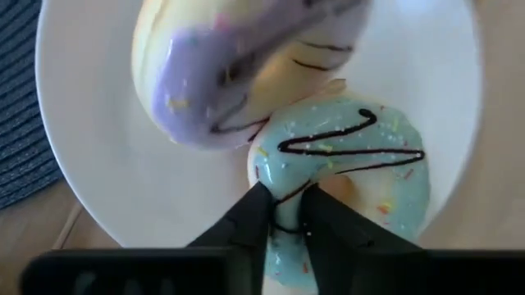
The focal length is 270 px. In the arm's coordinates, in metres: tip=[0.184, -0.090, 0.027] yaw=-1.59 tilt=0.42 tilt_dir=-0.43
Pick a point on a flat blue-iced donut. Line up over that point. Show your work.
Flat blue-iced donut: at (361, 171)
Spot straight below the gripper: (289, 196)
Offset right in the picture: about 0.024 m
Offset up in the picture: about 0.011 m
Picture right, in the arm's axes = (cos(yaw), sin(yaw)) = (cos(-1.59), sin(-1.59)) = (-0.019, -1.000)
Picture up, in the arm's axes = (-sin(yaw), cos(yaw)) = (1.000, -0.019)
Move = offset right * picture right + offset up * picture up = 0.024 * (-0.019, -1.000) + 0.011 * (1.000, -0.019) = (0.011, -0.024) m
Target = tip + move = (0.184, -0.090) + (0.011, -0.024) = (0.195, -0.114) m
Distance to move = sqrt(0.011^2 + (-0.024)^2) = 0.026 m
Already lined up (within 0.02 m)? 0.026 >= 0.02, so no
